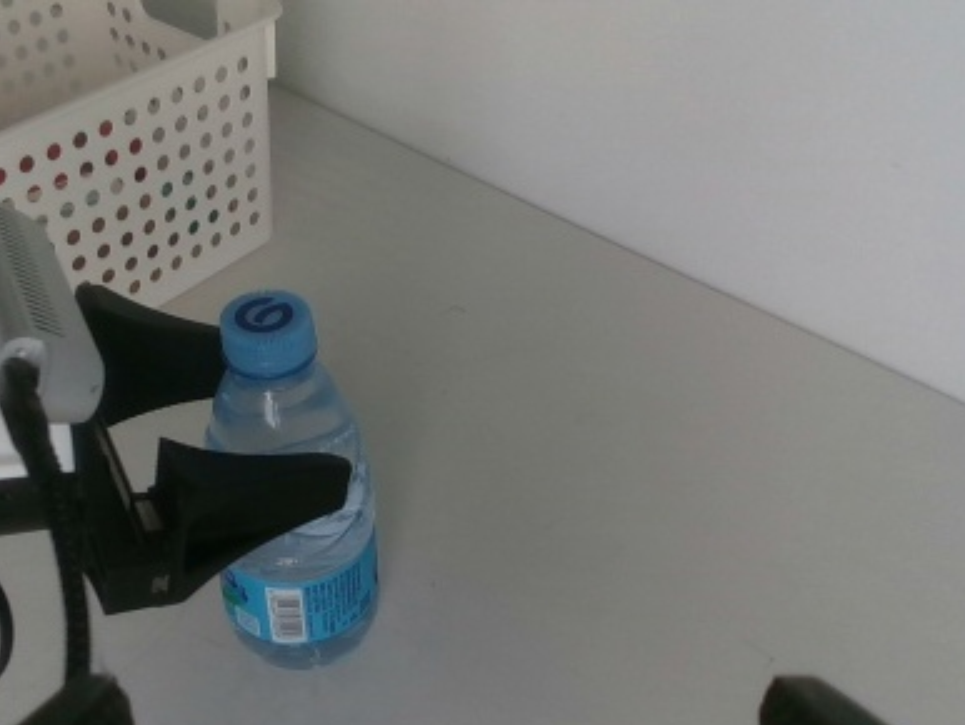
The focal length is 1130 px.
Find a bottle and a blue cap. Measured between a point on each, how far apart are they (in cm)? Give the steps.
Bottle: pixel (303, 583), depth: about 42.9 cm
Blue cap: pixel (266, 323), depth: about 38.0 cm
Difference in the image plane: about 9.4 cm
Depth difference = 42.9 - 38.0 = 4.9 cm
Straight-line distance = sqrt(difference in the image plane^2 + depth difference^2) = sqrt(9.4^2 + 4.9^2) = 10.6 cm
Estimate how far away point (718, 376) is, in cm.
60.1
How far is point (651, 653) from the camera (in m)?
0.472
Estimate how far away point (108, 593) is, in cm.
33.2
